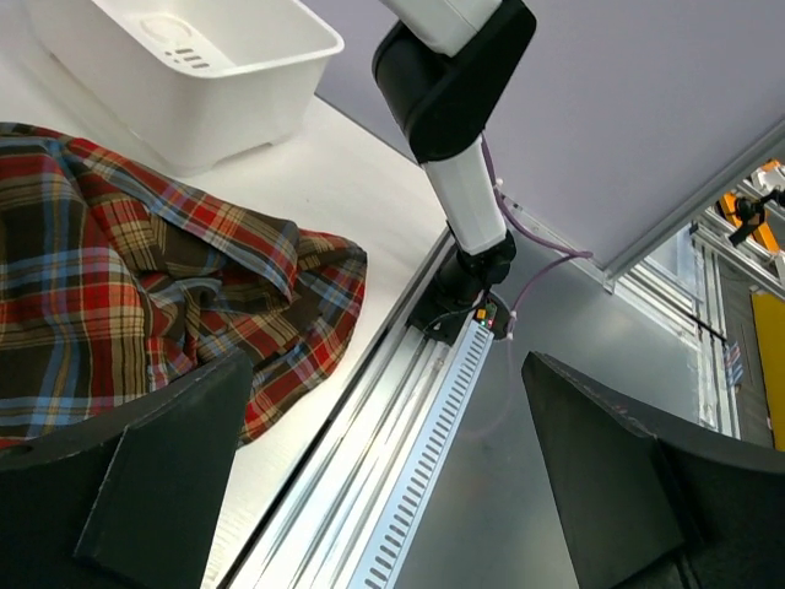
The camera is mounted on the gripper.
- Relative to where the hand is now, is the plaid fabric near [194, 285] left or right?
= left
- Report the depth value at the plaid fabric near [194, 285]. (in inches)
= 17.6
